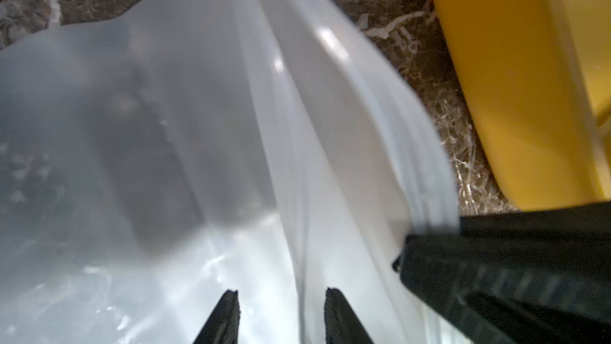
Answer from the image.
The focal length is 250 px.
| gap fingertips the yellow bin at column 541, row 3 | 17.0 centimeters |
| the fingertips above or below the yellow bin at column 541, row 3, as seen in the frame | below |
